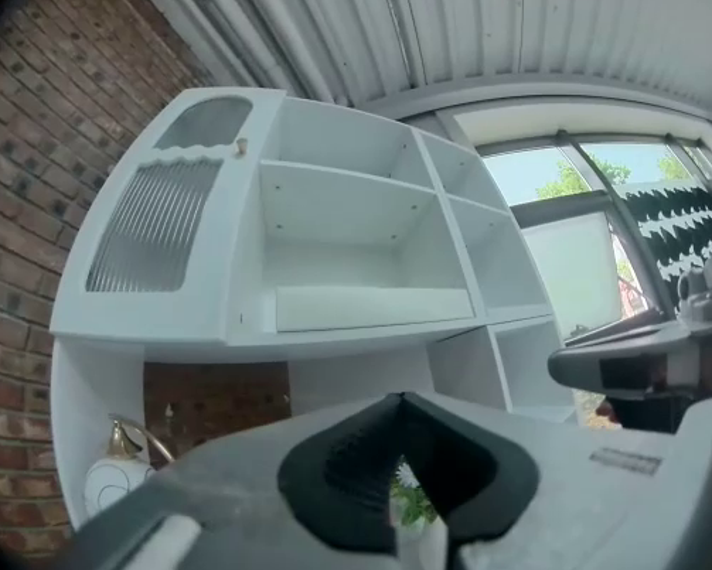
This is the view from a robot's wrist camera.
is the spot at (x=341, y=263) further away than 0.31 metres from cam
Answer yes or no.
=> yes
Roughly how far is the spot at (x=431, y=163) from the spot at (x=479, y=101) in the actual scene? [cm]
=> 122.8 centimetres
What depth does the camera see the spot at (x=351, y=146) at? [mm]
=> 616 millimetres
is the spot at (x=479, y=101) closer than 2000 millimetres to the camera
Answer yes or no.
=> yes
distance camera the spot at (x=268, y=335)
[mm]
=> 253 millimetres
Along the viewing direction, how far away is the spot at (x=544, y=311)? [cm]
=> 39.4 centimetres
